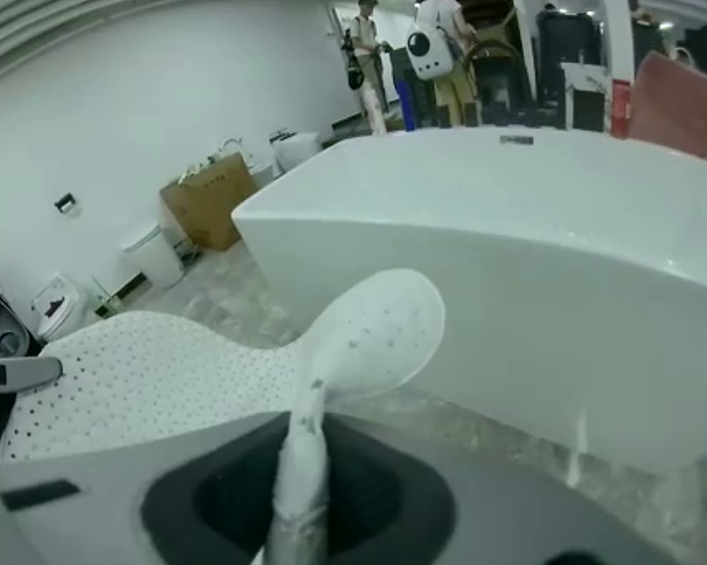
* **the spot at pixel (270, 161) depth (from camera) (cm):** 291.1
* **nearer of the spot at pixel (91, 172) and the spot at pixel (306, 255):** spot at pixel (306, 255)
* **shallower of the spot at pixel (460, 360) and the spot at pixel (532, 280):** spot at pixel (532, 280)
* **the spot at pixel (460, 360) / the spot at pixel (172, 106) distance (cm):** 304.9
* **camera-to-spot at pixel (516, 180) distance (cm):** 44.5
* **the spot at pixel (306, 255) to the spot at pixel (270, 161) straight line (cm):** 290.1
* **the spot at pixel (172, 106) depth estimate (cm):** 179.5
